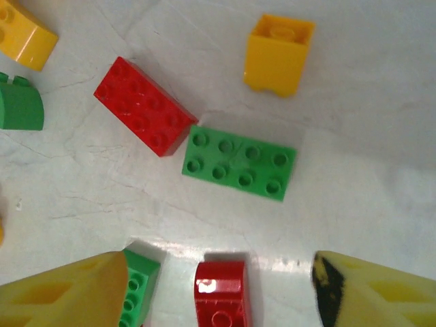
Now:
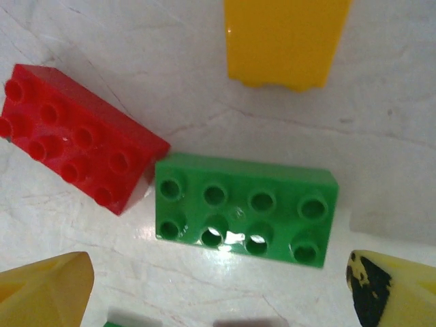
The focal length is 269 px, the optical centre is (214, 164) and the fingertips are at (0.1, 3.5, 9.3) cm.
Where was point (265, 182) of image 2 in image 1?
[255, 142]
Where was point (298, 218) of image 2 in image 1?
[271, 165]
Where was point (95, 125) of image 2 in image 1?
[159, 97]
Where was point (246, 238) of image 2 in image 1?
[240, 175]
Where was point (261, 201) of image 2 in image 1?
[251, 153]
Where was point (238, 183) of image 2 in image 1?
[239, 140]
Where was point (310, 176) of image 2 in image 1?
[282, 145]
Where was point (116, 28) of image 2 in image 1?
[179, 46]
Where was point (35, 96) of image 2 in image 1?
[127, 75]
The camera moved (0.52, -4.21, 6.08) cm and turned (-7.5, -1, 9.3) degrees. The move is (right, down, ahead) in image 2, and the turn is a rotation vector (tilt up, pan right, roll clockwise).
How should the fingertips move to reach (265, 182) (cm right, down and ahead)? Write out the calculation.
Match in image 1: (255, 142)
Lens distortion: small
Corrected for the turn = (255, 142) rotated by (7.5, 1, -9.3) degrees = (254, 99)
Parallax in y = 99 - 182 = -83 px
Pixels from centre = 99 - 164 = -65 px
Depth = (focal length * move down - pixels from centre * move ahead) / parallax = (269 * (-4.21) - (-65) * 6.08) / (-83) = (-1132.49 - (-395.2)) / (-83) = -737.29 / (-83) = 8.9 cm
Right of the camera = (x - centre x) * depth / focal length = (265 - 214) * 8.9 / 269 = 1.7 cm
Down from the camera = (y - centre y) * depth / focal length = (182 - 164) * 8.9 / 269 = 0.6 cm
From the fingertips = (right, down, depth) - fingertips = (1.7, 0.6, 8.9) - (0.1, 3.5, 9.3) = (1.6, -2.9, -0.4) cm
Between the fingers? no
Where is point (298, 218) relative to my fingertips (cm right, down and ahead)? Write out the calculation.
Match in image 1: (271, 165)
Lens distortion: small
Corrected for the turn = (271, 165) rotated by (7.5, 1, -9.3) degrees = (273, 120)
Parallax in y = 120 - 218 = -98 px
Pixels from centre = 120 - 164 = -44 px
Depth = (focal length * move down - pixels from centre * move ahead) / parallax = (269 * (-4.21) - (-44) * 6.08) / (-98) = (-1132.49 - (-267.52)) / (-98) = -864.97 / (-98) = 8.8 cm
Right of the camera = (x - centre x) * depth / focal length = (298 - 214) * 8.8 / 269 = 2.7 cm
Down from the camera = (y - centre y) * depth / focal length = (218 - 164) * 8.8 / 269 = 1.8 cm
From the fingertips = (right, down, depth) - fingertips = (2.7, 1.8, 8.8) - (0.1, 3.5, 9.3) = (2.6, -1.7, -0.5) cm
Between the fingers? maybe
